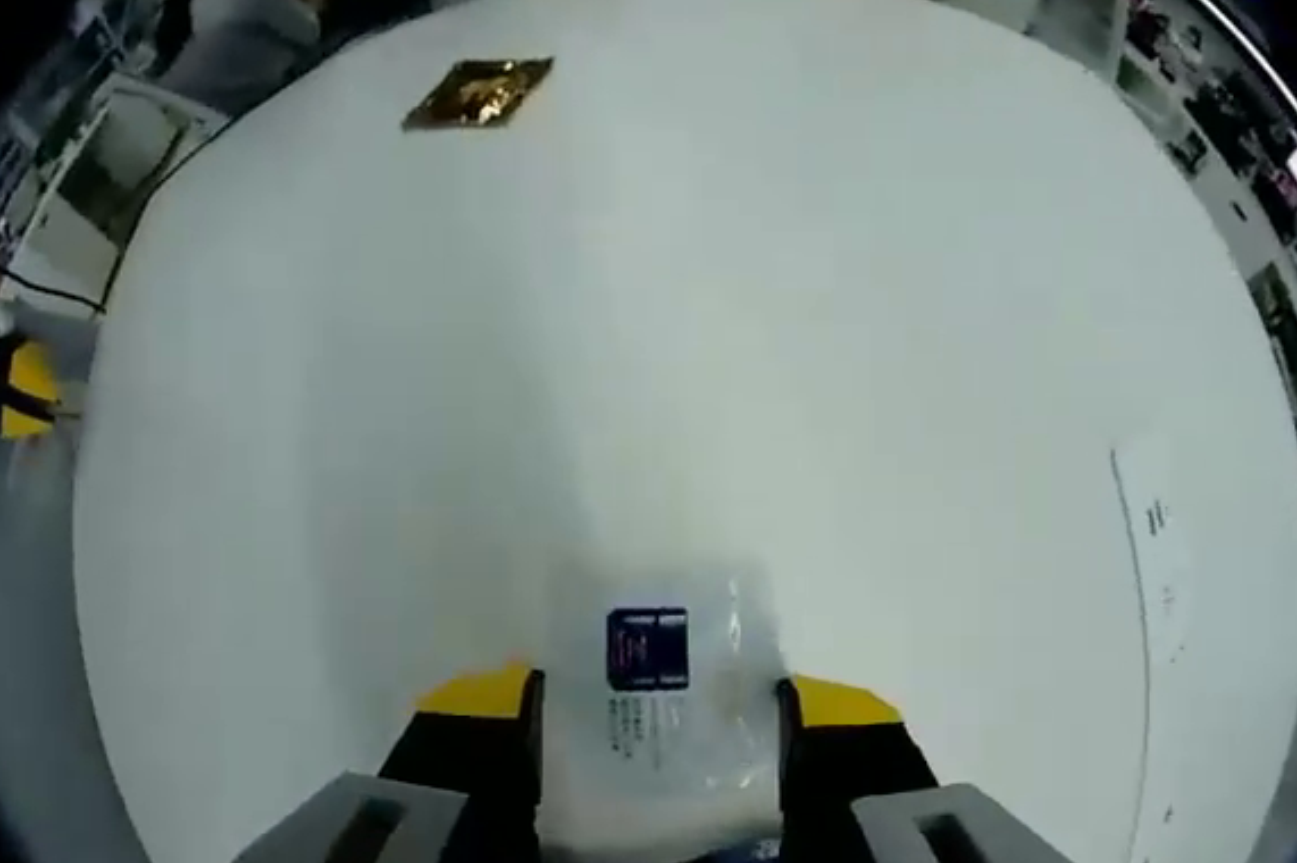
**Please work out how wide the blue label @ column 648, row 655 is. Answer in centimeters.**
2.1 centimeters

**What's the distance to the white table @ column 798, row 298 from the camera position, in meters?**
0.145 meters

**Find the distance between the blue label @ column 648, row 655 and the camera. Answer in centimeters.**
11.8 centimeters

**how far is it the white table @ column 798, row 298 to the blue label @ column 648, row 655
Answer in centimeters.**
11.8 centimeters

